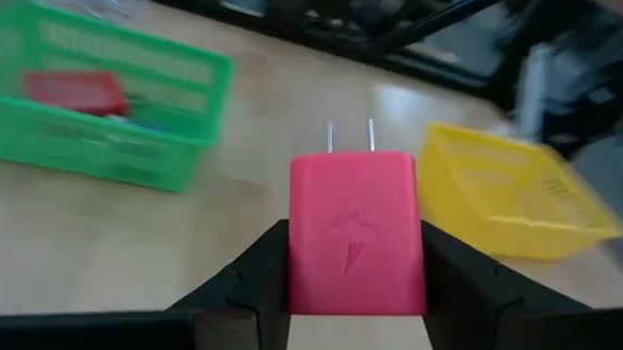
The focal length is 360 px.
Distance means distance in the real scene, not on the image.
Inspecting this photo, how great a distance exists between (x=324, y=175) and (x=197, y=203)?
0.173 meters

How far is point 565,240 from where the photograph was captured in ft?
0.930

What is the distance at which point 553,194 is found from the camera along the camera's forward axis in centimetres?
34.1

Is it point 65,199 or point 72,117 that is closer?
point 72,117

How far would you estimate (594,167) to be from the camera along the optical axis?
2.747 meters

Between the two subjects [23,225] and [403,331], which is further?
[403,331]

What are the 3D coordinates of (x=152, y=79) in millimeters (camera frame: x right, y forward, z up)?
(-124, 278, 75)

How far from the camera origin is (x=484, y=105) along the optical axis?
57.0 cm

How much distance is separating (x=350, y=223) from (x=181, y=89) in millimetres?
244

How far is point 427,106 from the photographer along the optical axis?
0.487 metres

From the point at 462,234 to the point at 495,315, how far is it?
0.744 feet

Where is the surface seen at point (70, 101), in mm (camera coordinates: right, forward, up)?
(-155, 229, 47)

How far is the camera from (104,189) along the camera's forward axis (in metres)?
0.225

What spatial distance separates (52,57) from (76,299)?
18.7 centimetres

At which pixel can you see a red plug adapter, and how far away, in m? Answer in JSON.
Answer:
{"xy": [353, 232], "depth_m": 0.084}

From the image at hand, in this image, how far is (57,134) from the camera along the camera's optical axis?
19.6 centimetres

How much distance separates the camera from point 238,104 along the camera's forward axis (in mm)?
341
